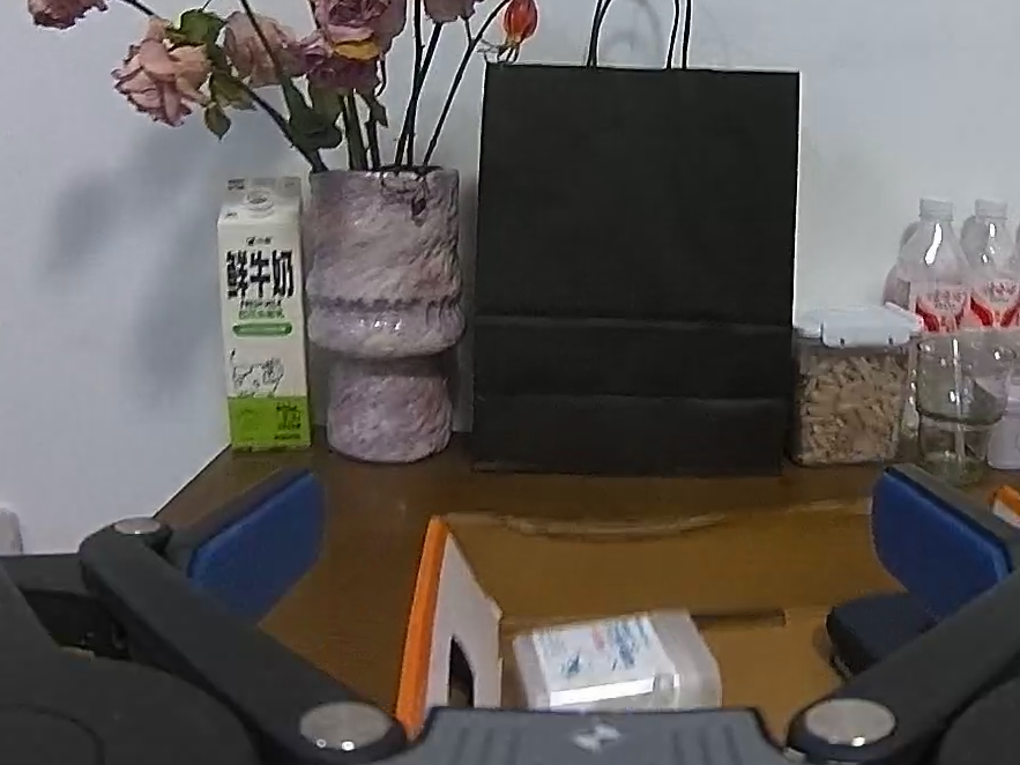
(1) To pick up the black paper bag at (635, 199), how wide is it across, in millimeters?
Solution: 249 millimeters
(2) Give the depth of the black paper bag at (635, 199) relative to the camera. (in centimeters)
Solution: 67.0 centimeters
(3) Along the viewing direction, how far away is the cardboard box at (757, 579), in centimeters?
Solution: 45.2 centimeters
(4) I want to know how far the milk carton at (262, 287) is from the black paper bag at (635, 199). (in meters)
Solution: 0.316 meters
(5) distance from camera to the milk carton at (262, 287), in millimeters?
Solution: 683 millimeters
